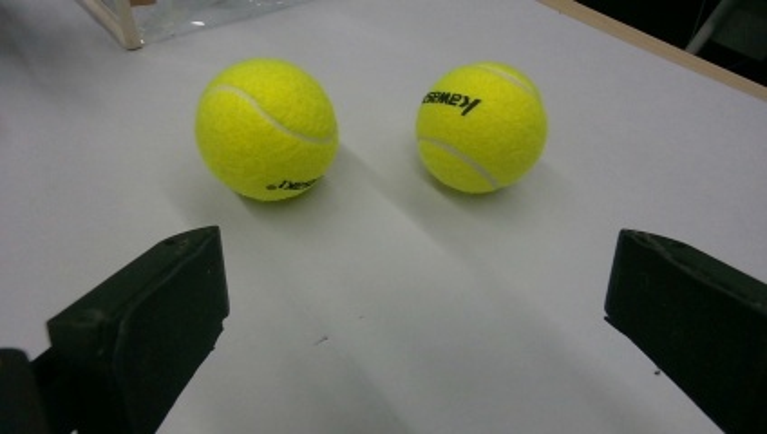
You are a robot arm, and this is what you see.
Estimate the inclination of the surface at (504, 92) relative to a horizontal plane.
19°

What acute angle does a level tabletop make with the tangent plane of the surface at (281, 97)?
28°

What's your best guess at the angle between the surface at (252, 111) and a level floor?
35°

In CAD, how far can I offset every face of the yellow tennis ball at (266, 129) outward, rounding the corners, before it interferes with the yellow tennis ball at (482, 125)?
4 cm

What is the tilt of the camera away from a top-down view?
39°

